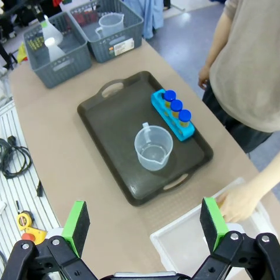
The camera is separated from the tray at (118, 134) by 662 millimetres.
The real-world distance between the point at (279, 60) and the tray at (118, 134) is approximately 516 millimetres.
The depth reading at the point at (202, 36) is 2071 millimetres.
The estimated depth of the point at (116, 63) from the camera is 788 millimetres.
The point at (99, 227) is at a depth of 560 millimetres.
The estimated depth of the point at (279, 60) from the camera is 430 millimetres.
